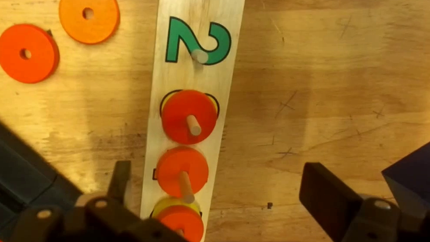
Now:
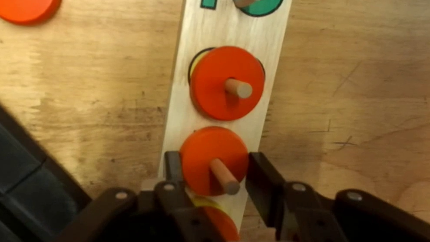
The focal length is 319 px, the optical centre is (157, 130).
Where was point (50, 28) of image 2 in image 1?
[52, 81]
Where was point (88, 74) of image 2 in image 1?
[83, 113]
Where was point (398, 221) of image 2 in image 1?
on the gripper
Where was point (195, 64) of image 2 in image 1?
[164, 103]
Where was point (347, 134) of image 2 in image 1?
[288, 146]
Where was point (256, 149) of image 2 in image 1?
[216, 161]
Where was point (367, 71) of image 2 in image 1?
[302, 98]
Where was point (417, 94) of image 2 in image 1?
[343, 113]
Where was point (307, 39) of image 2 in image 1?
[252, 77]
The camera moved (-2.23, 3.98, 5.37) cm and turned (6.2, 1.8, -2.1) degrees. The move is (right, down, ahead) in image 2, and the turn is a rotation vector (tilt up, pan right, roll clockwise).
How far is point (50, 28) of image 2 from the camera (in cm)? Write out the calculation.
In image 1: (52, 81)
Lens distortion: small
With the camera's turn undone = (52, 81) rotated by (-6.2, -1.8, 2.1) degrees = (43, 112)
Disparity in y = 112 - 28 = 84 px
Pixels from centre = 112 - 130 = -18 px
Depth = (focal length * move down - pixels from centre * move ahead) / disparity = (319 * 3.98 - (-18) * 5.37) / 84 = (1269.62 - (-96.66)) / 84 = 1366.28 / 84 = 16.3 cm
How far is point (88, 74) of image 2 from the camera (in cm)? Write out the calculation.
In image 1: (83, 113)
Lens distortion: small
With the camera's turn undone = (83, 113) rotated by (-6.2, -1.8, 2.1) degrees = (72, 145)
Disparity in y = 145 - 74 = 71 px
Pixels from centre = 145 - 130 = 15 px
Depth = (focal length * move down - pixels from centre * move ahead) / disparity = (319 * 3.98 - 15 * 5.37) / 71 = (1269.62 - 80.55) / 71 = 1189.07 / 71 = 16.7 cm
